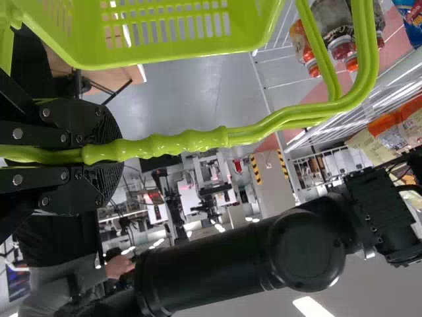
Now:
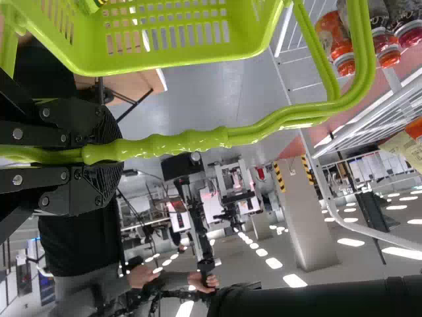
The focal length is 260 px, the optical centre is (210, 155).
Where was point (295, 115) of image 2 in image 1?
moved
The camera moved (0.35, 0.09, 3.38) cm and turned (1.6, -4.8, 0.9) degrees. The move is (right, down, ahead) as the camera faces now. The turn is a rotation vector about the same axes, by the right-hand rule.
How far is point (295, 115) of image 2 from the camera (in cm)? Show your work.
Match in image 1: it moved, so can't triangulate
Depth ~ 18.6 cm
